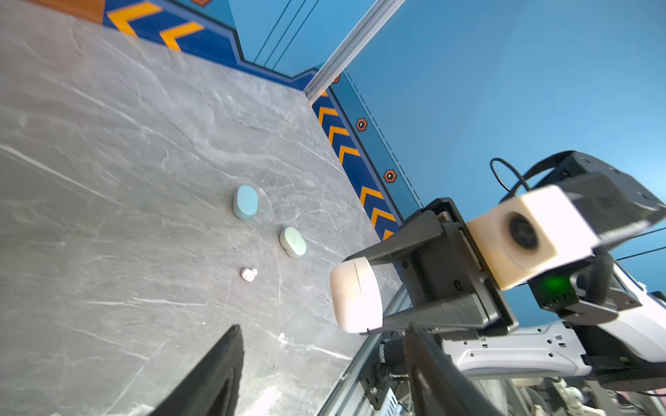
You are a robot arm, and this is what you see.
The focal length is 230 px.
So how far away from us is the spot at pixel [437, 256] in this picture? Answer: 19.4 cm
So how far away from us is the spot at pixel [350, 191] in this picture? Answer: 76.6 cm
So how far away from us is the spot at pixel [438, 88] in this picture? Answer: 67.5 cm
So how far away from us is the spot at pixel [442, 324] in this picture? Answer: 15.6 cm
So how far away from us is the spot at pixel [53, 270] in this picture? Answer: 24.3 cm
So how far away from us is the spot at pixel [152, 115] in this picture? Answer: 39.6 cm
